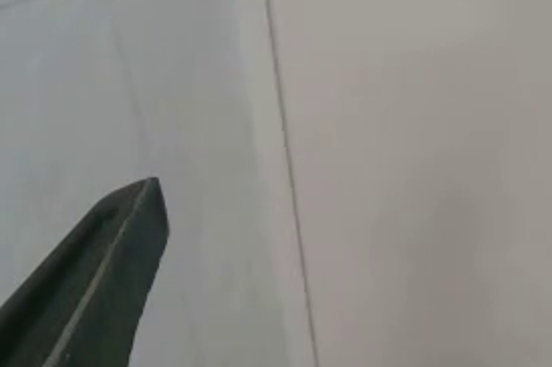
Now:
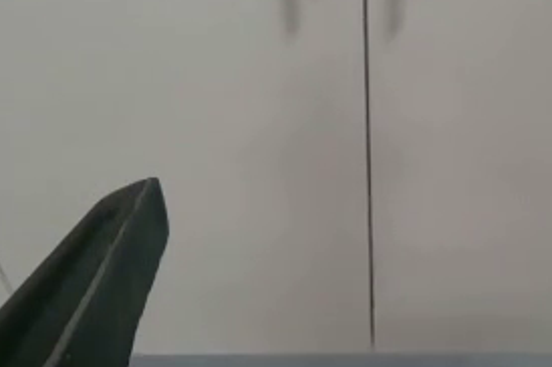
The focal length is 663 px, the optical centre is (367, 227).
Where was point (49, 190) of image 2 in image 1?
[376, 295]
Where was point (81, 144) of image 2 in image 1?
[414, 262]
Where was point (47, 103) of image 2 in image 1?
[398, 231]
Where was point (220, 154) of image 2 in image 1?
[524, 280]
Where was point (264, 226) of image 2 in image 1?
[544, 341]
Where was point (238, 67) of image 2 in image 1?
out of view
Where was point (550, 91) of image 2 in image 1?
out of view
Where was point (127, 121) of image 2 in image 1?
[456, 249]
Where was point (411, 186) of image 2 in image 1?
out of view
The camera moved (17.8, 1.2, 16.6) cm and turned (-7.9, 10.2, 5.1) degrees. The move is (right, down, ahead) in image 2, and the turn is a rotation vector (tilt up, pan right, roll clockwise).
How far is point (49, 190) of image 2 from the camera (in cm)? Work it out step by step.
Same point in image 1: (376, 295)
Lens distortion: small
Corrected for the turn = (376, 295) rotated by (7.9, -10.2, -5.1) degrees = (259, 208)
Disparity in x = 259 - 49 = 210 px
Pixels from centre = 259 - 367 = -108 px
Depth = (focal length * move right - pixels from centre * move ahead) / disparity = (663 * 17.8 - (-108) * 16.6) / 210 = (11801.4 - (-1792.8)) / 210 = 13594.2 / 210 = 64.7 cm
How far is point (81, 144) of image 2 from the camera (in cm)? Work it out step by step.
Same point in image 1: (414, 262)
Lens distortion: small
Corrected for the turn = (414, 262) rotated by (7.9, -10.2, -5.1) degrees = (294, 171)
Disparity in x = 294 - 81 = 213 px
Pixels from centre = 294 - 367 = -73 px
Depth = (focal length * move right - pixels from centre * move ahead) / disparity = (663 * 17.8 - (-73) * 16.6) / 213 = (11801.4 - (-1211.8)) / 213 = 13013.2 / 213 = 61.1 cm
